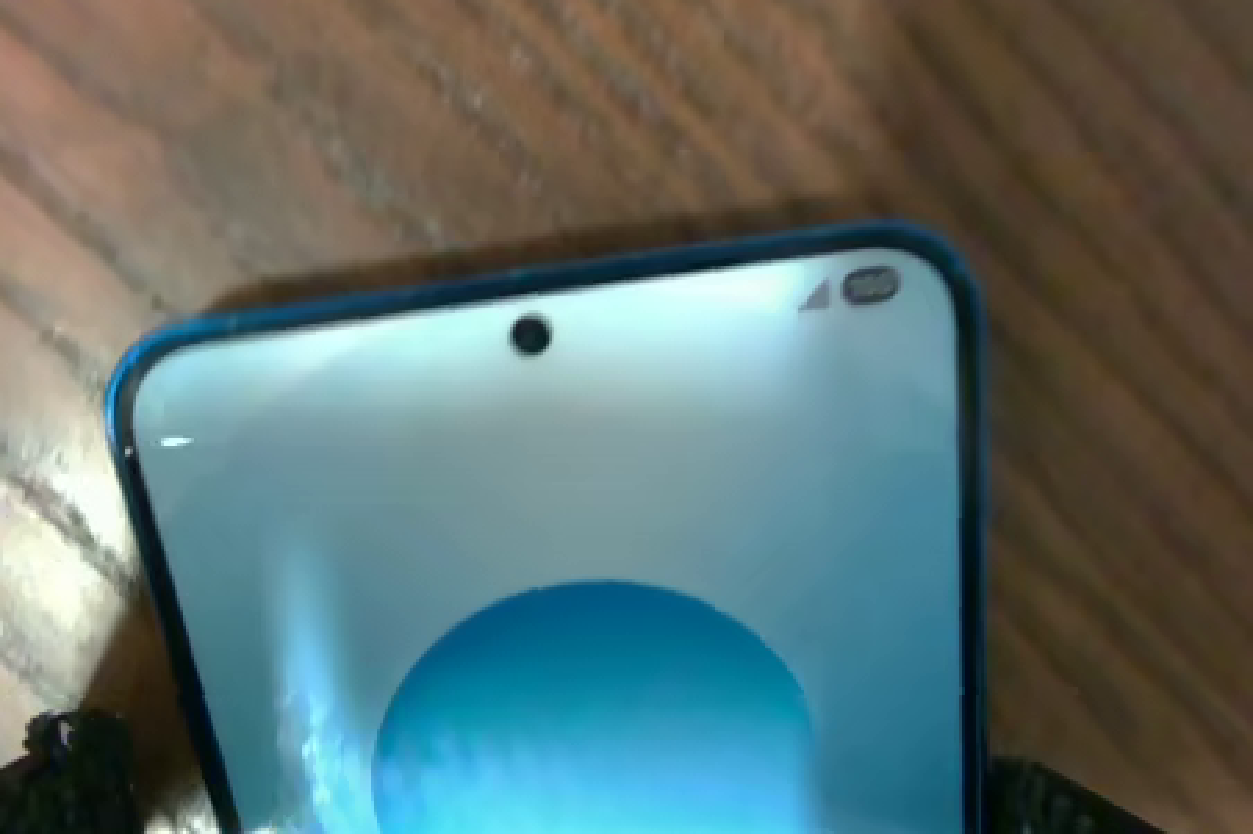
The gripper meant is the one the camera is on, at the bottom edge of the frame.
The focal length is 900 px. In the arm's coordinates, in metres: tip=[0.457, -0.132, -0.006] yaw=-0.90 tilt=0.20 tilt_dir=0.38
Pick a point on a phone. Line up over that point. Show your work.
Phone: pixel (558, 502)
Spot straight below the gripper: (535, 805)
Gap right in the picture ≈ 0.001 m
Gap up in the picture ≈ 0.034 m
Picture right, in the arm's axes = (cos(yaw), sin(yaw)) = (cos(-0.90), sin(-0.90)) = (0.622, -0.783)
Picture up, in the arm's axes = (-sin(yaw), cos(yaw)) = (0.783, 0.622)
Move = gap right × picture right + gap up × picture up = 0.001 × (0.622, -0.783) + 0.034 × (0.783, 0.622) = (0.027, 0.020) m
Goal = tip + move = (0.457, -0.132) + (0.027, 0.020) = (0.484, -0.112) m
Distance to move = √(0.027² + 0.020²) = 0.034 m
Lined up to begin with (within 0.02 m)? 0.034 ≥ 0.02, so no
